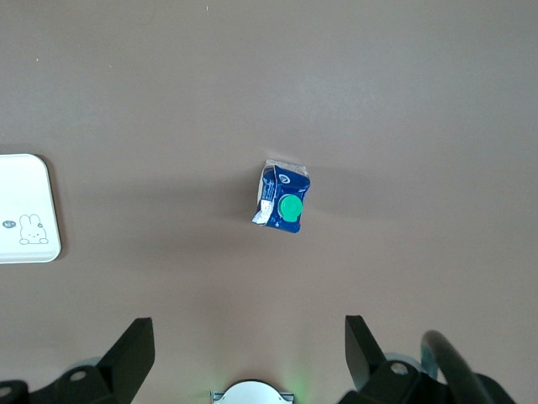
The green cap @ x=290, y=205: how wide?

In reality, the green cap @ x=290, y=205 is 0.032 metres wide.

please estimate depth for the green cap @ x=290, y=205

From the lens, the green cap @ x=290, y=205 is about 0.432 metres away.

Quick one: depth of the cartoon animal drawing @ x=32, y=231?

The distance from the camera to the cartoon animal drawing @ x=32, y=231 is 0.655 metres.

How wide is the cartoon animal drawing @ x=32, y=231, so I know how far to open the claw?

The physical width of the cartoon animal drawing @ x=32, y=231 comes out to 0.050 metres.

